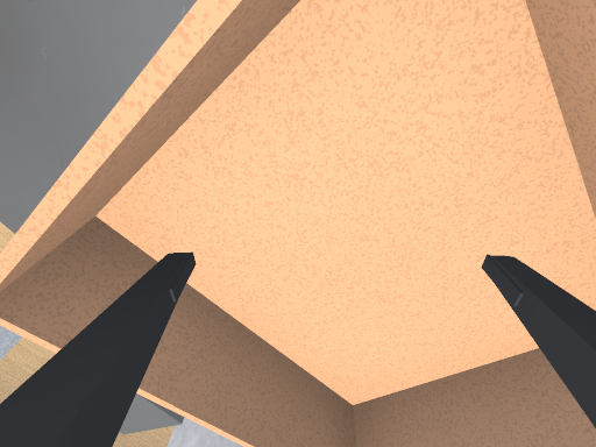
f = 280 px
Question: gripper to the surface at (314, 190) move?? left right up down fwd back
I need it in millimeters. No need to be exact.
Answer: left by 6 millimetres, up by 5 millimetres, forward by 39 millimetres

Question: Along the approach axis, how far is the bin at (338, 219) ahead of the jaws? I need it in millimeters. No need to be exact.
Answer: 39 millimetres

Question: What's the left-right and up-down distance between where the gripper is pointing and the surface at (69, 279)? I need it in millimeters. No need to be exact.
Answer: left by 99 millimetres, down by 21 millimetres

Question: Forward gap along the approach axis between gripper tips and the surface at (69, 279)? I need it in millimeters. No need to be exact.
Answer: 11 millimetres

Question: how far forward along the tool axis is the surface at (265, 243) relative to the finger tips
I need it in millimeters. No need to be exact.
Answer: 40 millimetres

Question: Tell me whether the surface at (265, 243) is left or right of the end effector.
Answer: left

